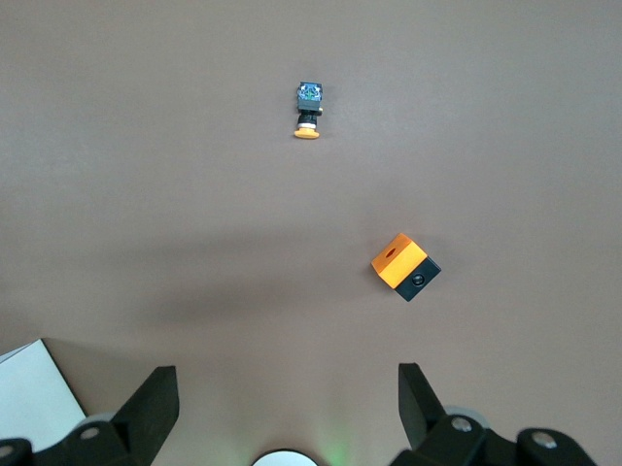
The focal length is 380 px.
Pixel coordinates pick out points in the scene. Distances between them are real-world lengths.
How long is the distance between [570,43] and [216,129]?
22.11 inches

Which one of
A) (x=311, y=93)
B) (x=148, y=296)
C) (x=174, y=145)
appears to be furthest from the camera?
(x=148, y=296)

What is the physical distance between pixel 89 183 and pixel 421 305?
587 mm

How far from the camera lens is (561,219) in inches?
24.44

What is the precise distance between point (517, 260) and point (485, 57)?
33.2 cm

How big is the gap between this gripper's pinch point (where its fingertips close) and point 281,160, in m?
0.473

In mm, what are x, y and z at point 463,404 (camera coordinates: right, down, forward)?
(275, 312, 685)

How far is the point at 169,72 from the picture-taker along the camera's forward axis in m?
0.575

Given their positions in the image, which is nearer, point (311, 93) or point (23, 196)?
point (311, 93)

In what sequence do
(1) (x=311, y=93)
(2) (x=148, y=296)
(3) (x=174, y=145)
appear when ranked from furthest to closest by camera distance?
(2) (x=148, y=296) > (3) (x=174, y=145) > (1) (x=311, y=93)

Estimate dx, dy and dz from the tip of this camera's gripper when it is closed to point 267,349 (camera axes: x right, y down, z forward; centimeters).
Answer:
(-7.0, 14.4, 49.9)

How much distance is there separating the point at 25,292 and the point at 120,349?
18.6 centimetres

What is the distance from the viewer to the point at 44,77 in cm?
57.4

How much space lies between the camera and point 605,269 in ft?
2.090

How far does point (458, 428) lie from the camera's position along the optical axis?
0.336 feet

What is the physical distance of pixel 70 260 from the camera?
629 millimetres

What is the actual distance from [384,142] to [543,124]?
0.837ft

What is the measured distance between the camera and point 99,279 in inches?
25.00

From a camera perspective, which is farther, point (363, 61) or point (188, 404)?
point (188, 404)

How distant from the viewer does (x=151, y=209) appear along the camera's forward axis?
2.015 ft

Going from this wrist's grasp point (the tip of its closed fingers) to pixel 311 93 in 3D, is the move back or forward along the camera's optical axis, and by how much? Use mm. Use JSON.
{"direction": "forward", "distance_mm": 390}

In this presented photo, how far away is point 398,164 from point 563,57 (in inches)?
11.66

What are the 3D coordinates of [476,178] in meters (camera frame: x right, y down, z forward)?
(0.265, -0.092, 0.608)

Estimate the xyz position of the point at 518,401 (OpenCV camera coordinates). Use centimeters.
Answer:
(37.7, 30.7, 68.5)

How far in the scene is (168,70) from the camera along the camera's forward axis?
0.574 metres

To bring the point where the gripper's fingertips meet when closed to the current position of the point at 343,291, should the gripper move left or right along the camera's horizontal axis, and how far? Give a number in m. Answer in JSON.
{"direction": "right", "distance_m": 0.062}

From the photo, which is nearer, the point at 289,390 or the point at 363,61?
the point at 363,61
